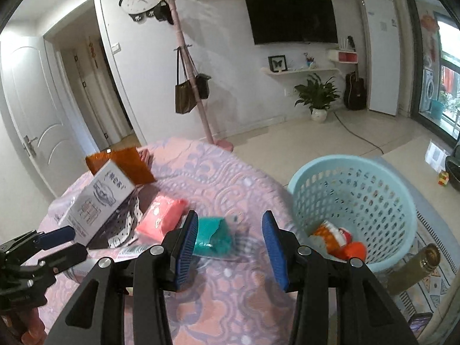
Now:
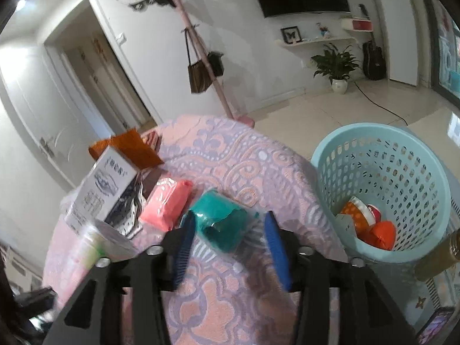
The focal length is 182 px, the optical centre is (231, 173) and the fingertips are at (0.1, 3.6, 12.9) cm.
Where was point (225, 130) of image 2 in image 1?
[215, 157]
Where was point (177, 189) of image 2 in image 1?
[174, 205]
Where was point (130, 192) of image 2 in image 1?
[125, 205]
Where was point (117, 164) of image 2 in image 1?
[116, 177]
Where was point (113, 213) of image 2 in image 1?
[108, 222]
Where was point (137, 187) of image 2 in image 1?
[131, 201]
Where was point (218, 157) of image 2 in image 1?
[208, 181]
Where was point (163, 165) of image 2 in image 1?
[155, 183]
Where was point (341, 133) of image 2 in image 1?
[316, 164]
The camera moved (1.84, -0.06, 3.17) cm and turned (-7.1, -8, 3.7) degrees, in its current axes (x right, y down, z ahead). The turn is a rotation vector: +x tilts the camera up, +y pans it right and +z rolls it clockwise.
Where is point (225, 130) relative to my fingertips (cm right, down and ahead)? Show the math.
Match in image 1: (215, 157)
Lens distortion: too large to triangulate
Depth ≈ 24.4 cm
Right of the camera = (x - centre x) × depth / focal length = (225 - 231) × 24.4 / 182 = -0.8 cm
Down from the camera = (y - centre y) × depth / focal length = (130 - 173) × 24.4 / 182 = -5.8 cm
Offset = (right, down, depth) - fingertips = (-0.8, -5.8, 24.4) - (0.1, 3.6, 12.9) = (-0.9, -9.4, 11.5) cm
Between the fingers? no
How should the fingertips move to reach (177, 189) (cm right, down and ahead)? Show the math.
Match in image 1: (174, 205)
Lens distortion: small
Without the rotation = (174, 205) rotated by (7.1, 8, -3.7) degrees = (203, 184)
Disparity in x = 203 - 177 = 26 px
Pixels from centre = 203 - 231 = -28 px
Depth = (focal length × move right - pixels from centre × move ahead) / disparity = (182 × 1.84 - (-28) × 3.17) / 26 = (334.88 - (-88.76)) / 26 = 423.64 / 26 = 16.3 cm
Right of the camera ≈ -5.0 cm
Down from the camera ≈ 1.5 cm
Offset = (right, down, depth) - fingertips = (-5.0, 1.5, 16.3) - (0.1, 3.6, 12.9) = (-5.1, -2.1, 3.4) cm
Between the fingers? no
